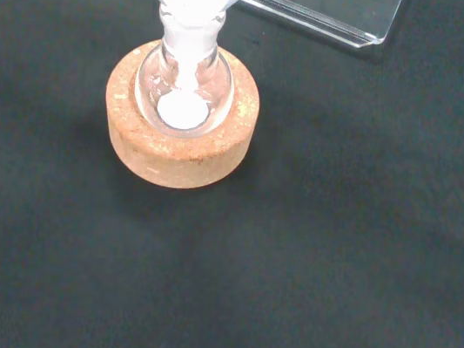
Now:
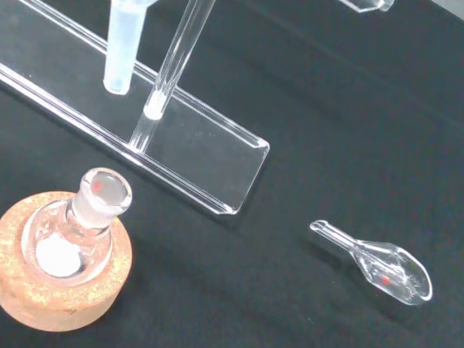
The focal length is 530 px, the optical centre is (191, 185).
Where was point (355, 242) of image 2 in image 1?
out of view
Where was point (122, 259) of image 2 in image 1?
[248, 102]
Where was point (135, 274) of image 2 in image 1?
[265, 125]
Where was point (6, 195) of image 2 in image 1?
[115, 55]
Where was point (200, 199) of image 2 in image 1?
[335, 32]
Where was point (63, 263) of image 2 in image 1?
[181, 111]
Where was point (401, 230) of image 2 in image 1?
out of view
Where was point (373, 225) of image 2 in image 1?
out of view
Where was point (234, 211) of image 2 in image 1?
[379, 40]
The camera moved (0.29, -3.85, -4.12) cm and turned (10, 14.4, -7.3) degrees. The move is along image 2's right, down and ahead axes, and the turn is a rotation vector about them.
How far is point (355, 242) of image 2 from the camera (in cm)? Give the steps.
In image 1: out of view, so can't triangulate
Depth ≈ 42.5 cm
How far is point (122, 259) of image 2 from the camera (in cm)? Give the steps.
In image 1: (248, 102)
Lens distortion: small
Corrected for the turn = (248, 102) rotated by (-10, -14.4, 7.3) degrees = (118, 195)
Shift in y = 195 - 259 = -64 px
Pixels from centre = 195 - 185 = 10 px
Depth = (focal length · move down - pixels from centre · move ahead) / shift = (530 · (-3.85) - 10 · (-4.12)) / (-64) = (-2040.5 - (-41.2)) / (-64) = -1999.3 / (-64) = 31.2 cm
